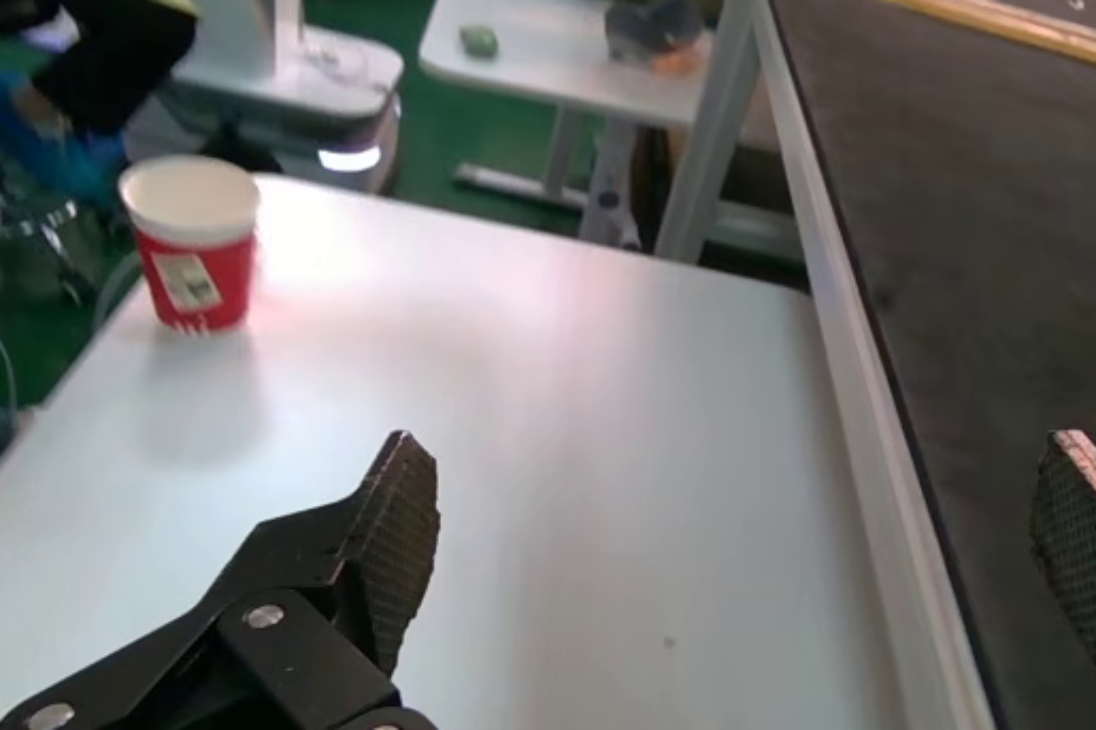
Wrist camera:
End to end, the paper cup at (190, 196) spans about 0.127 m.
